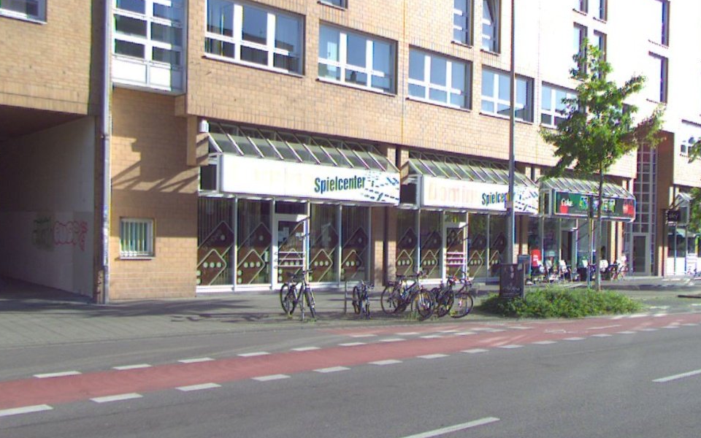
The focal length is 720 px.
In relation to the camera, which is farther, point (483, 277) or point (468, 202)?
point (483, 277)

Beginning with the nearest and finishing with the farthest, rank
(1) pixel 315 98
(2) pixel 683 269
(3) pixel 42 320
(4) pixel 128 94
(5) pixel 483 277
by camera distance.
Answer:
(3) pixel 42 320 < (4) pixel 128 94 < (1) pixel 315 98 < (5) pixel 483 277 < (2) pixel 683 269

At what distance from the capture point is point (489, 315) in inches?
685

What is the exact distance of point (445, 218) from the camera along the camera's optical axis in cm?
2683

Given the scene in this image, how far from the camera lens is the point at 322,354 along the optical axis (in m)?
10.6

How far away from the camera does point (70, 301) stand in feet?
54.6

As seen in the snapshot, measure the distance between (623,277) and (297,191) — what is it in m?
19.7

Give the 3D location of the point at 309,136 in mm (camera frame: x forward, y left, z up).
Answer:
(22533, 1291, 2454)

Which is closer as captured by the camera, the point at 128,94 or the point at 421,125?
the point at 128,94

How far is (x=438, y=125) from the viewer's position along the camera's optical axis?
25323 mm

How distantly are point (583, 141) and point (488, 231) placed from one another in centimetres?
727

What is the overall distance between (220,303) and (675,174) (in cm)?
2831

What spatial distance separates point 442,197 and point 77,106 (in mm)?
12386

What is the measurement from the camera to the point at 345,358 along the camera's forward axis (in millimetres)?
10198

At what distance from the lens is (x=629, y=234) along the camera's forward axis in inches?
1454

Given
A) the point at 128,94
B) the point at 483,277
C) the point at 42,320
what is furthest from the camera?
the point at 483,277

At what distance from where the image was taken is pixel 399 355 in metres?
10.6

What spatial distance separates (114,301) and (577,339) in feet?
34.9

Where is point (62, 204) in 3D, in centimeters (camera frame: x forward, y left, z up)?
(1885, 757, 38)

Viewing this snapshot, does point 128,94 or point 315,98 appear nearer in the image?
point 128,94

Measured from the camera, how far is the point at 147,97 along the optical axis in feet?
61.7

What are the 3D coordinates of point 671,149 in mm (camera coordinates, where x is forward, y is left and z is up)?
(37633, -16356, 3386)

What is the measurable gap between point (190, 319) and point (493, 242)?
16742 millimetres
